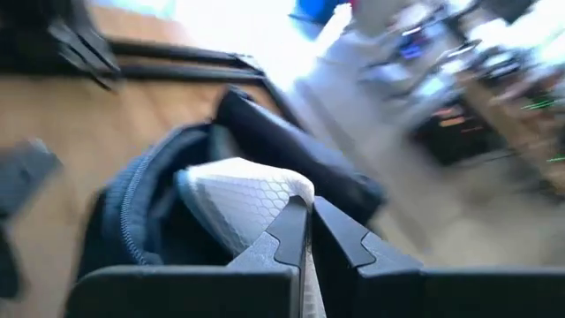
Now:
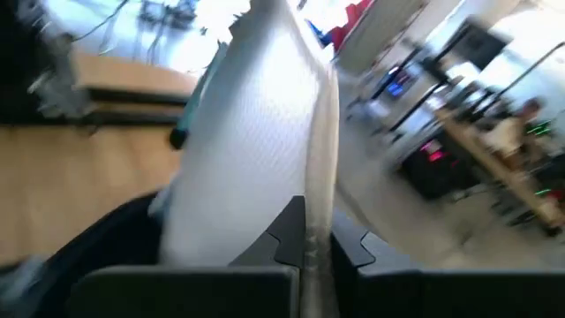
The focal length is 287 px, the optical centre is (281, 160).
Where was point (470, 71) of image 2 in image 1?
[496, 31]
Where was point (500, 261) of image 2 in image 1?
[510, 227]
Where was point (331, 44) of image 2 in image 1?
[348, 4]
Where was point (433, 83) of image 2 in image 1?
[456, 44]
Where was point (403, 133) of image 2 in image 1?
[419, 97]
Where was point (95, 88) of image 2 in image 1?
[115, 41]
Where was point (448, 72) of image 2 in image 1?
[467, 34]
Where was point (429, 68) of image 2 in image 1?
[451, 28]
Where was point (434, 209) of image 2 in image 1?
[448, 174]
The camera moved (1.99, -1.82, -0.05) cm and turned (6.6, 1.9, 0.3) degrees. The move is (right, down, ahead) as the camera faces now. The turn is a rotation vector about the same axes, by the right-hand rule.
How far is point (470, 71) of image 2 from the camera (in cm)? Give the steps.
Same point in image 1: (496, 31)
Lens distortion: small
Without the rotation = (496, 31) rotated by (-6.6, -1.9, -0.3) degrees = (472, 70)
Shift in x = 472 − 470 = 2 px, too small to triangulate
Estimated depth ≈ 312.6 cm
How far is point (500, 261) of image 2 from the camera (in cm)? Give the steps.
Same point in image 1: (510, 227)
Lens distortion: small
Without the rotation = (510, 227) rotated by (-6.6, -1.9, -0.3) degrees = (503, 260)
Shift in x = 503 − 500 = 3 px, too small to triangulate
Estimated depth ≈ 295.3 cm
